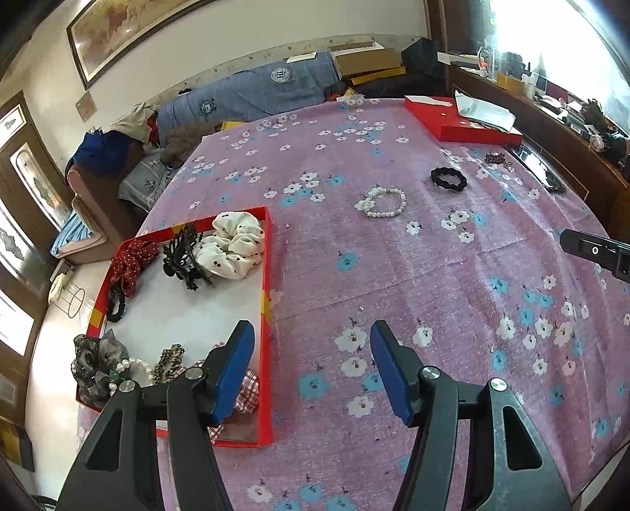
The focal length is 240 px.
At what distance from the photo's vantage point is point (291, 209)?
12.79 inches

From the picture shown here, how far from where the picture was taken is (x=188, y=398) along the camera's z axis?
6.2cm

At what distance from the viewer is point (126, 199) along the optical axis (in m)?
1.28

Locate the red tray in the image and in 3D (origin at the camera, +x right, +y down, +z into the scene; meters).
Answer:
(267, 275), at (-0.046, 0.013, 0.239)

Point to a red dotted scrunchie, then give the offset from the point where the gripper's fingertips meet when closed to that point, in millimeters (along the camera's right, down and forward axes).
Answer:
(132, 261), offset (-244, -36, 129)

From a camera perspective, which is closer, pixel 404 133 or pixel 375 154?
pixel 375 154

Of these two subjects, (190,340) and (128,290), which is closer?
(190,340)

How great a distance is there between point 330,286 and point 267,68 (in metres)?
1.69

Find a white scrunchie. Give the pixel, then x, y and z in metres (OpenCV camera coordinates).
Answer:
(235, 244), at (-0.086, -0.020, 0.257)

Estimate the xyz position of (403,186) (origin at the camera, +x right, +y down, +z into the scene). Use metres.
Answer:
(0.128, -0.108, 0.317)

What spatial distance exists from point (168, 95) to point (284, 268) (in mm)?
2191

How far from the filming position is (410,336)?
0.19 metres

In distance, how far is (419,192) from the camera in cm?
30.4

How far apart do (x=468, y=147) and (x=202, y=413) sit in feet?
1.75

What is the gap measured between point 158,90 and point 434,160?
228.0 cm

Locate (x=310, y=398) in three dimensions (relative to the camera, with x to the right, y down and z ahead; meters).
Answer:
(-0.002, 0.112, 0.178)

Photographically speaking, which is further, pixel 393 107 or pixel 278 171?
pixel 393 107

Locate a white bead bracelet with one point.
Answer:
[383, 203]

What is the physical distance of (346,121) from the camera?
0.50 metres

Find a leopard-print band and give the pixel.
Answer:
(168, 356)

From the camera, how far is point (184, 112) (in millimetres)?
1366

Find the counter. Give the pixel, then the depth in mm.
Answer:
[394,275], 235 mm

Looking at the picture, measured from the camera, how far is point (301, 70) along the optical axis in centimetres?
118.6
